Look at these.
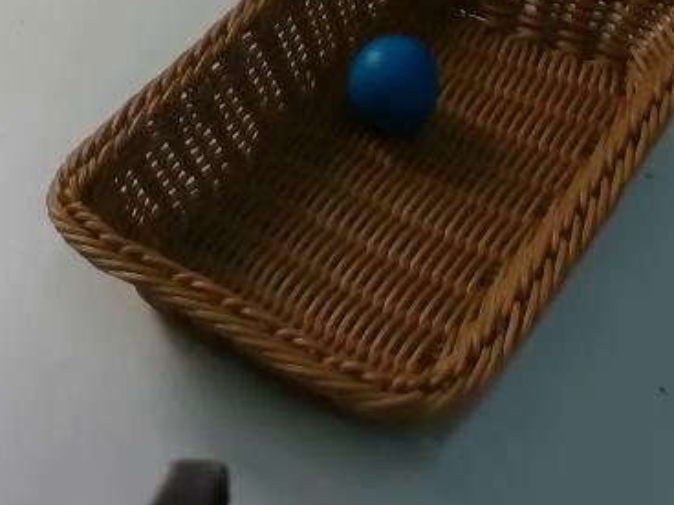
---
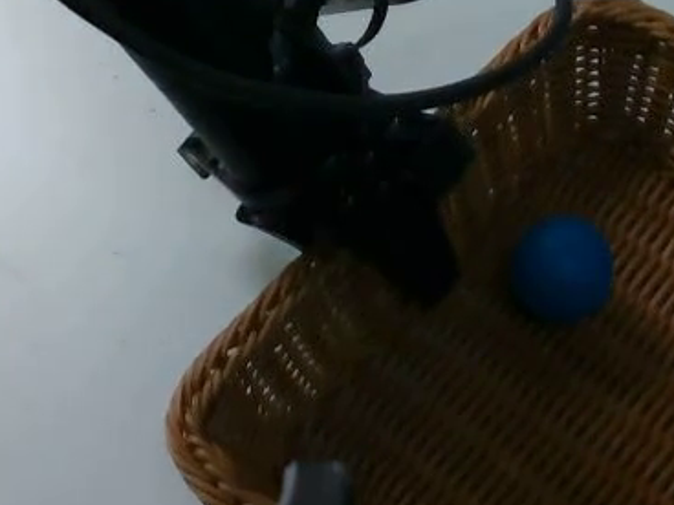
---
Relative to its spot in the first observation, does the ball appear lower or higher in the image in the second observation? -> Lower
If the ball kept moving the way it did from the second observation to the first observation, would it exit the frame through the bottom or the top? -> The top
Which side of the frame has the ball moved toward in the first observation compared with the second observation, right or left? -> Left
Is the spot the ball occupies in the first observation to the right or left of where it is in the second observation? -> Left
